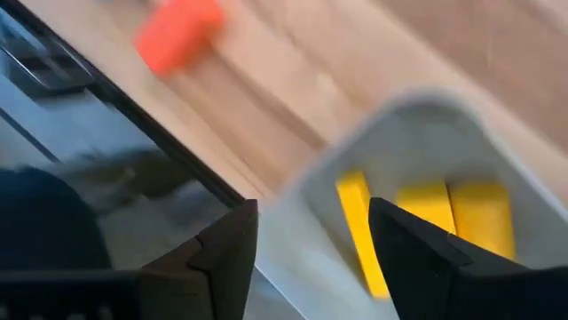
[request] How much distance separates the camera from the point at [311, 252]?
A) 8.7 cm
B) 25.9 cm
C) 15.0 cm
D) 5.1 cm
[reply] B
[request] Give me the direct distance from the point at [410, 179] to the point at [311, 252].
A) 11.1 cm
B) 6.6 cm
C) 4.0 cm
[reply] A
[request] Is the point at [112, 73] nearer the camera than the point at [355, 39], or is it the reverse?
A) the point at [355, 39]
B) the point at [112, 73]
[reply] A
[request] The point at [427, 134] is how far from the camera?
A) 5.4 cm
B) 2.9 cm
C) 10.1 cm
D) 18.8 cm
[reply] D
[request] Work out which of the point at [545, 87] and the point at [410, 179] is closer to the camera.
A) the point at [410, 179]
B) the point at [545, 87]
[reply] B
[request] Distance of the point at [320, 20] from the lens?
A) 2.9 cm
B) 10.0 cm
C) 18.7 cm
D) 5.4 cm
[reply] C
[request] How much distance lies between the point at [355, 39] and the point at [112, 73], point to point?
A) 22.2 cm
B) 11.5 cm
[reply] A
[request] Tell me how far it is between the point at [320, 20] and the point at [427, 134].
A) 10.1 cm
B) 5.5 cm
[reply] A
